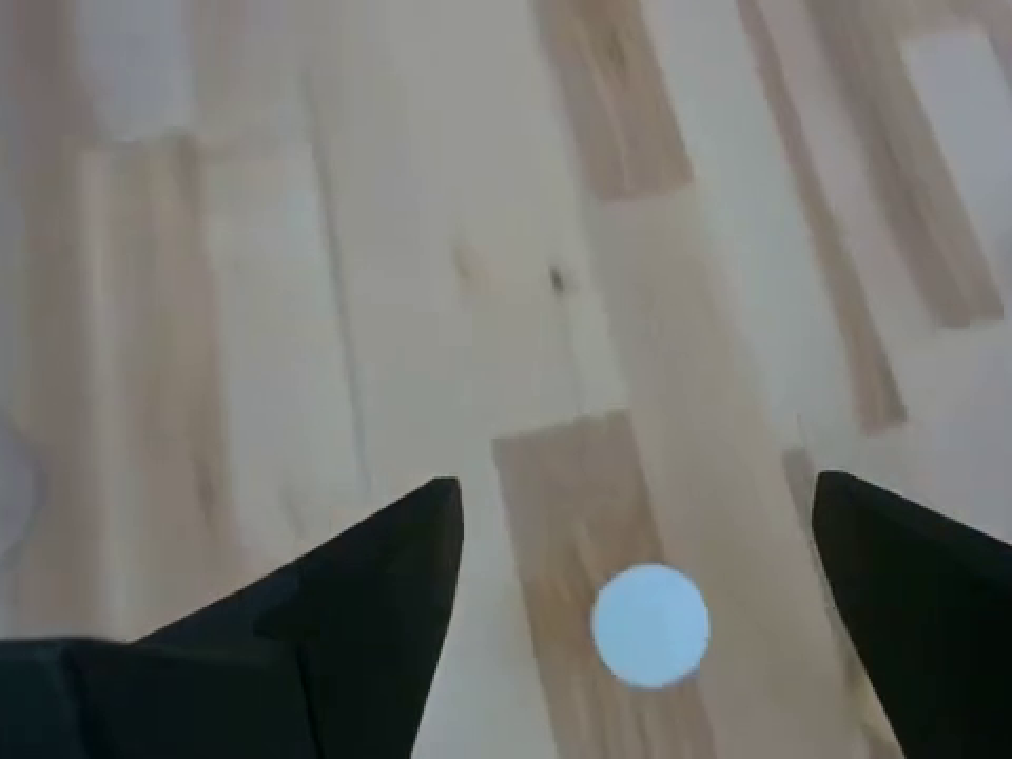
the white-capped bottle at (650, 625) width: 2.8 centimetres
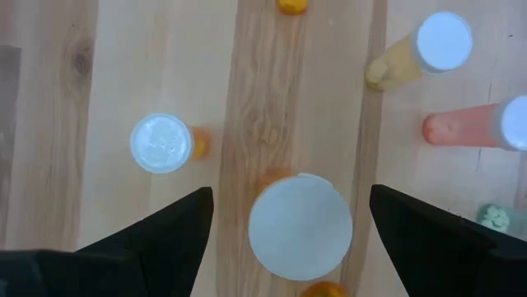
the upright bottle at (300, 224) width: 4.5 centimetres
